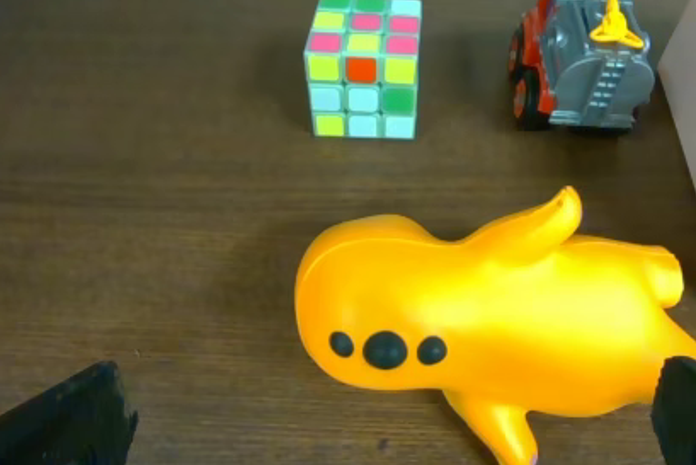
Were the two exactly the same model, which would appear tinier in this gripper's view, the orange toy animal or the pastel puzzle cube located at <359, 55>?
the pastel puzzle cube
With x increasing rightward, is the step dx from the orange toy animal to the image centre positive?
no
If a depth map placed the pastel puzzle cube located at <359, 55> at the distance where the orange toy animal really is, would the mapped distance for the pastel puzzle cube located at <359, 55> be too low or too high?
too low
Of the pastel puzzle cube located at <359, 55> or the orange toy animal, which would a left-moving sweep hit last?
the pastel puzzle cube
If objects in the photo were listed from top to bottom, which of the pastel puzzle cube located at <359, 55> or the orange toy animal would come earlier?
the pastel puzzle cube
